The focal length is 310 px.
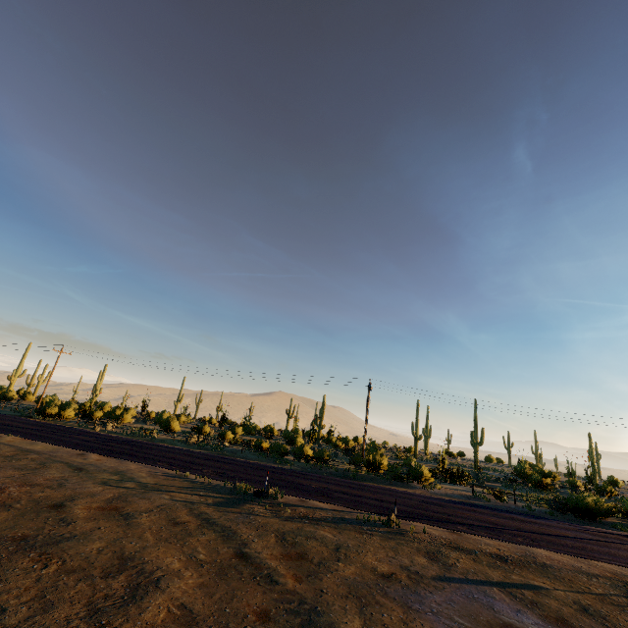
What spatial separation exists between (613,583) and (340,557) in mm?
9884

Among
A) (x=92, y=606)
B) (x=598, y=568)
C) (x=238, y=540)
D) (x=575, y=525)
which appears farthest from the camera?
(x=575, y=525)

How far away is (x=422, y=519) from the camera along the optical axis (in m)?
15.5

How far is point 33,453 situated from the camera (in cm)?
1795

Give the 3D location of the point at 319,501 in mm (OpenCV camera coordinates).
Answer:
(276, 9594, 16031)

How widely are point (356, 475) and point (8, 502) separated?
22050 mm

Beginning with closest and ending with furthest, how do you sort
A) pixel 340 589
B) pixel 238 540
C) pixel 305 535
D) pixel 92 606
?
pixel 92 606, pixel 340 589, pixel 238 540, pixel 305 535

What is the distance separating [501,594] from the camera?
9.22 meters

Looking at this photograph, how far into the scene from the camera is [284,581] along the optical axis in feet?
26.9

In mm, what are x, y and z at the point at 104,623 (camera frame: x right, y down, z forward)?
(-3904, 5769, 5852)

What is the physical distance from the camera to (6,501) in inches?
429

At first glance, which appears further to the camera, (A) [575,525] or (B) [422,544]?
(A) [575,525]

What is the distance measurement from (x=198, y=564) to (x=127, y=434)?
28.6 m

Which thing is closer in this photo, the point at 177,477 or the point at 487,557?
the point at 487,557

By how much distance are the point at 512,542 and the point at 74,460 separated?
22.7m

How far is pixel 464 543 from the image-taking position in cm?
1302

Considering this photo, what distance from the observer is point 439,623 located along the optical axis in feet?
24.1

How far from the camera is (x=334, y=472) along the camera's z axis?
86.8ft

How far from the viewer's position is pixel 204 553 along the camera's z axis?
912 cm

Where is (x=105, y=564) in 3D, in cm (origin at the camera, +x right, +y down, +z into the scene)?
(-520, 625, 783)

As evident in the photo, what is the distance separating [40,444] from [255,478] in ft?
47.3

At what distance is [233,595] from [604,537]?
21.4 metres

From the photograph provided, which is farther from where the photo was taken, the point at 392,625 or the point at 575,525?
the point at 575,525
